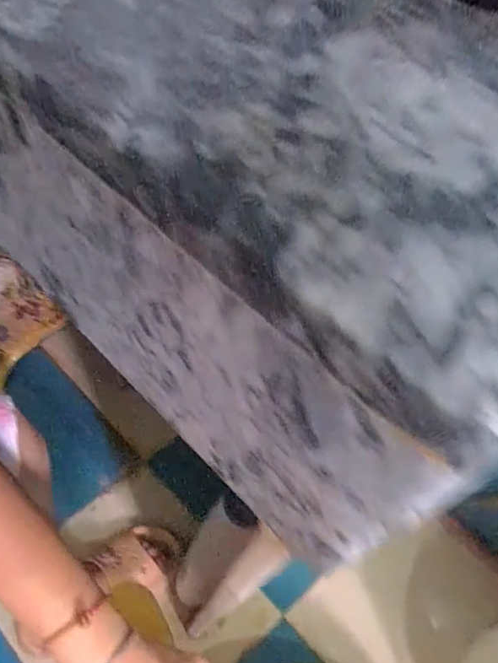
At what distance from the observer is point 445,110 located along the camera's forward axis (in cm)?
17.7

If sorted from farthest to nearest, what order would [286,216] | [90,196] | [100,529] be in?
[100,529], [90,196], [286,216]

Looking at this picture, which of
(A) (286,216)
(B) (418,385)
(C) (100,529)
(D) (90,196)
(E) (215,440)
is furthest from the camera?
(C) (100,529)

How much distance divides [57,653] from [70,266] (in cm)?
22.2

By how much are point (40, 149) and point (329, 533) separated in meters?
0.174

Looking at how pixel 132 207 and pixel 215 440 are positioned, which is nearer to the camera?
pixel 132 207

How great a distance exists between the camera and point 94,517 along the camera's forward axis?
72.3 centimetres

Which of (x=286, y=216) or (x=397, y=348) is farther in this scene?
(x=286, y=216)

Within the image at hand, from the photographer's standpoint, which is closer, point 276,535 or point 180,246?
point 180,246

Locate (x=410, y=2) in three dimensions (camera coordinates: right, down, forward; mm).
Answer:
(58, -121, 222)

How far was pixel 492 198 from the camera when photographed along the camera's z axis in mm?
153

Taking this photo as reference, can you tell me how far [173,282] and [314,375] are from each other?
0.188 ft

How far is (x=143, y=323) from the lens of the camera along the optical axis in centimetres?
19.5

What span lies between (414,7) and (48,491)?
38.9cm

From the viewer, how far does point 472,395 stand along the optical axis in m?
0.109

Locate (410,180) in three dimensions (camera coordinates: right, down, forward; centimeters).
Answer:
(4.4, -4.0, 15.5)

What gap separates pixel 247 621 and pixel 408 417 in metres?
0.685

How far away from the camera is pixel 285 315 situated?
130 mm

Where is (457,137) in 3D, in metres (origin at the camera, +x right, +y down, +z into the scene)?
(0.060, -0.055, 0.168)

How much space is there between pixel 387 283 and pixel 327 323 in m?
0.018

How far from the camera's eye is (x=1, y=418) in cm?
35.4

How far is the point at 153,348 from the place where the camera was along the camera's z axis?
203mm

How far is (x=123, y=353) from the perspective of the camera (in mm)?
237
